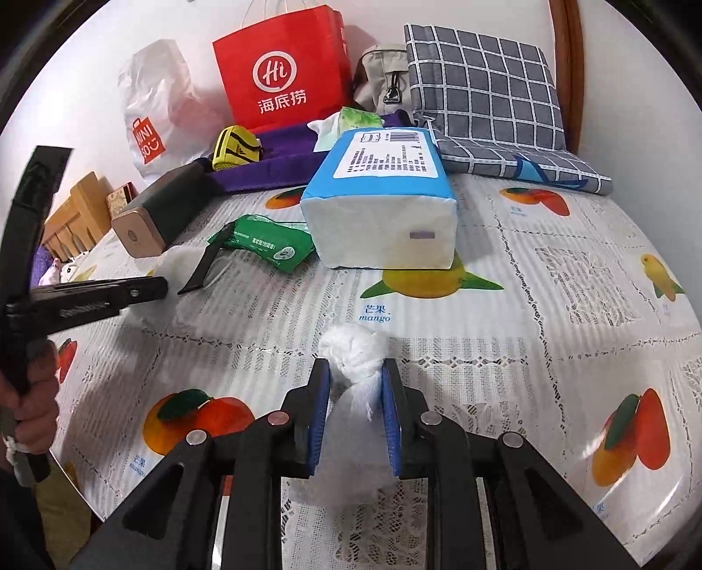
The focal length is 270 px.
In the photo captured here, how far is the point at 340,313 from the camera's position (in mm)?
155

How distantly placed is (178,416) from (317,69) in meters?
0.508

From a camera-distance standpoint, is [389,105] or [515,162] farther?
[389,105]

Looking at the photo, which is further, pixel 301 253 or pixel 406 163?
pixel 301 253

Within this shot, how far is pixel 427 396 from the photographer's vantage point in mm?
115

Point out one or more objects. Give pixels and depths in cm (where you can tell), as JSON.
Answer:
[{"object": "grey checked cushion", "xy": [483, 83], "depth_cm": 28.2}, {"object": "blue-and-white tissue brick", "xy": [386, 206], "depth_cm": 14.1}, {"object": "red paper bag", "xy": [281, 66]}, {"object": "white plastic shopping bag", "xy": [154, 110]}]

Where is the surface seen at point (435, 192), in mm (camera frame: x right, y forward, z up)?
(43, 134, 57)

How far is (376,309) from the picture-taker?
0.504 ft

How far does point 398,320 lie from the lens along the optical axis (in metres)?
0.146

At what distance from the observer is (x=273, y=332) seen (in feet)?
0.498

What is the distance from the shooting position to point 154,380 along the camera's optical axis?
0.446 ft

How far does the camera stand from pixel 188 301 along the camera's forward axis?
0.182 meters

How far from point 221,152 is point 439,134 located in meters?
0.285

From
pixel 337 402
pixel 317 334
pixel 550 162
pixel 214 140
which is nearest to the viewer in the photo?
pixel 337 402

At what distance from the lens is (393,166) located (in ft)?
0.512

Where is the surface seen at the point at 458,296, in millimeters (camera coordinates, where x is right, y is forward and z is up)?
(60, 152, 1)

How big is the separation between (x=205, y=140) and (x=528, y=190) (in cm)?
55.4

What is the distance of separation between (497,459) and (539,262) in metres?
0.156
